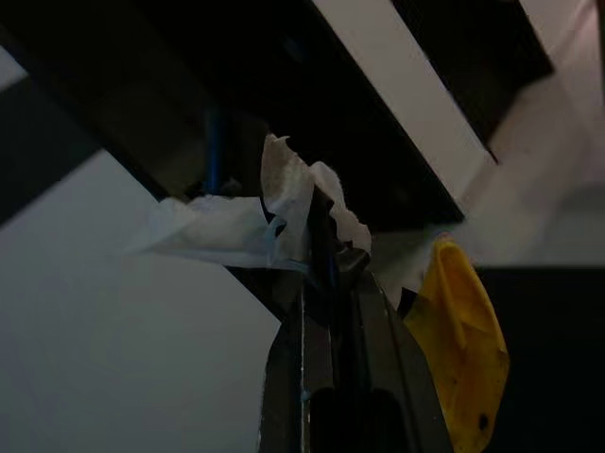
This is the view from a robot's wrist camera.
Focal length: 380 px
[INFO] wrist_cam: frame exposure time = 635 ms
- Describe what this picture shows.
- A dark gripper reaches up from the bottom with a crumpled white tissue-like sheet at its tip, beside a yellow crumpled item and in front of black and pale panels.
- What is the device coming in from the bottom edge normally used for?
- It is used for grasping and holding things.
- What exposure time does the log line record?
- 635 ms
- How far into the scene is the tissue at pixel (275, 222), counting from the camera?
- 4.0 inches.
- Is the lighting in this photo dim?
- Yes, it is dim.
